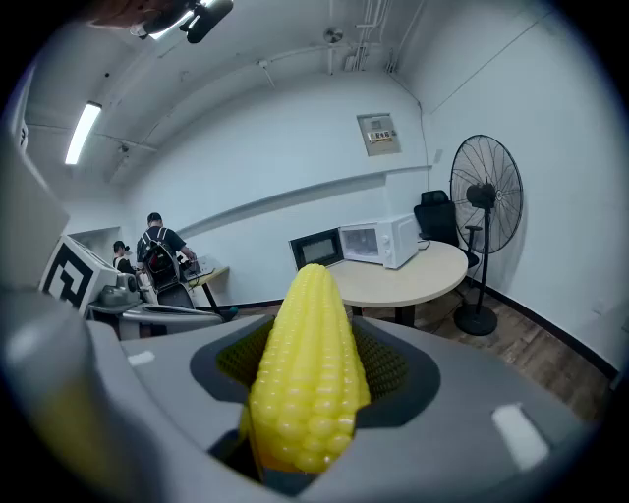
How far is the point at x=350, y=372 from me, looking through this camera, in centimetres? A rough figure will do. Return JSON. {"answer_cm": 7}
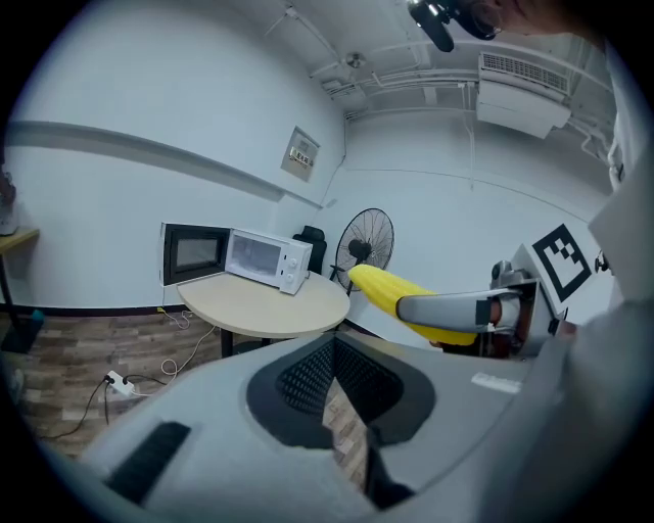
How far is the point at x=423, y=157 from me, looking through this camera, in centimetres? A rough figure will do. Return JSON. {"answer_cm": 148}
